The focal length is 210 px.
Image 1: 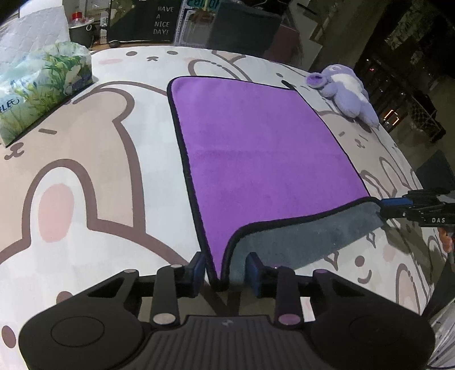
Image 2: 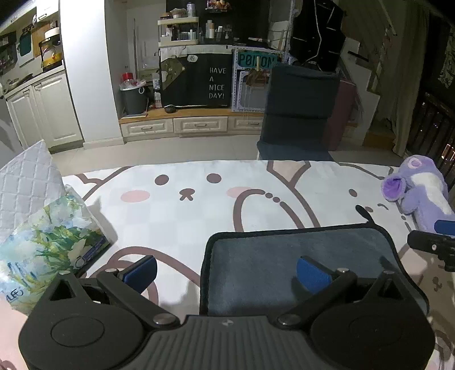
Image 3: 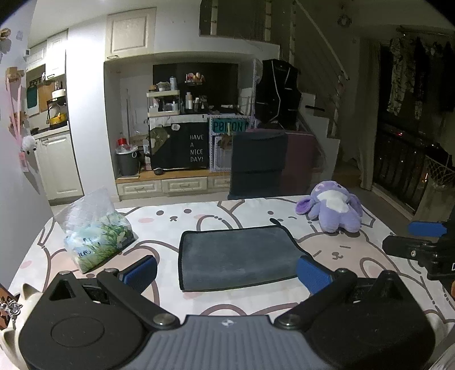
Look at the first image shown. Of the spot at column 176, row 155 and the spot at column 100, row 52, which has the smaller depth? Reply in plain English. the spot at column 176, row 155
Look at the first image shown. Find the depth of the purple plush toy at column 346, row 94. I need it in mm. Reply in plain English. Somewhere near 410 millimeters.
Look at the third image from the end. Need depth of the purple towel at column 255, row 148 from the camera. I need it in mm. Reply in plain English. Close to 259 millimeters.
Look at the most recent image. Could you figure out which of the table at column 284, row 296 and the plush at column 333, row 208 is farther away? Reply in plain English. My answer is the plush.
